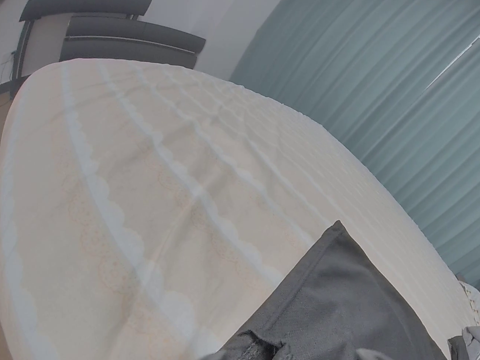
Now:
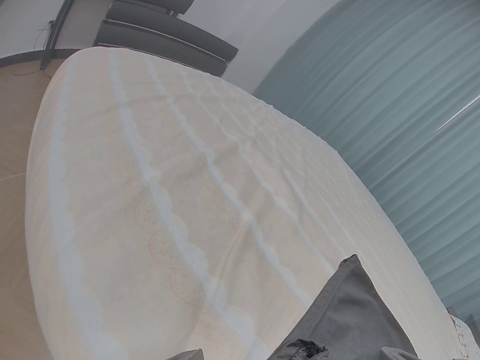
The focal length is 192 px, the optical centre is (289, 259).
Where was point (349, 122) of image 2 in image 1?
[331, 94]
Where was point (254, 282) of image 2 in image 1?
[202, 262]
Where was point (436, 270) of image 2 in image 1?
[441, 236]
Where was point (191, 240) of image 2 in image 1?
[126, 225]
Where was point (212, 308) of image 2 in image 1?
[146, 296]
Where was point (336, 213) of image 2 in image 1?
[318, 182]
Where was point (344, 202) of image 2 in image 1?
[329, 171]
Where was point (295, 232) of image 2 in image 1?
[262, 203]
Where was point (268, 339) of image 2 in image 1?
[219, 328]
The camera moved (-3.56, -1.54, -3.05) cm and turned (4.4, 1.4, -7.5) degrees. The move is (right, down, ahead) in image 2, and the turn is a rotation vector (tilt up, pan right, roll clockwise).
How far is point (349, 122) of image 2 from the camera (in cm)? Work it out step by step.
Same point in image 1: (331, 94)
Lens distortion: too large to triangulate
Depth ≈ 135.9 cm
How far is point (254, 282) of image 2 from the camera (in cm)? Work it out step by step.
Same point in image 1: (202, 262)
Lens distortion: too large to triangulate
Depth ≈ 15.5 cm
